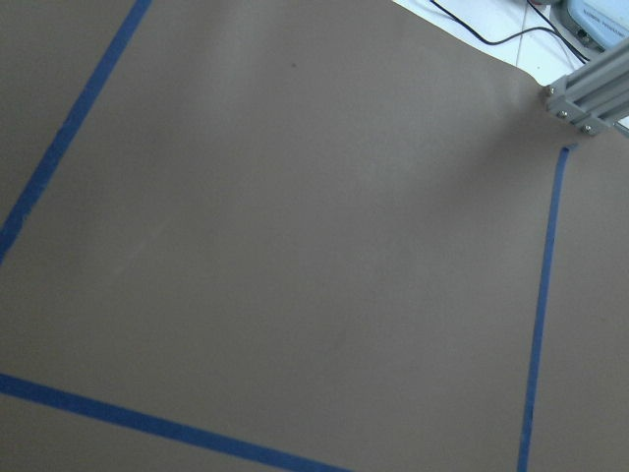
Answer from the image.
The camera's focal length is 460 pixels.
Checking the spot at pixel (12,162) against the spot at pixel (445,336), the one with less depth is the spot at pixel (12,162).
The z-distance from the camera to the spot at pixel (177,224) is 31 centimeters.
The spot at pixel (628,80) sits 40 centimeters from the camera.
Seen from the camera, the spot at pixel (323,407) lies at a depth of 31 centimeters.
From where the picture was taken, the spot at pixel (570,296) is about 41 centimeters away.
Going straight from the spot at pixel (134,252) to the spot at pixel (445,336) covers 24 centimeters.
The distance between the lens and the spot at pixel (134,252) is 29 centimeters.
Measured point to point, the spot at pixel (628,80) and the spot at pixel (570,296) are 20 centimeters apart.
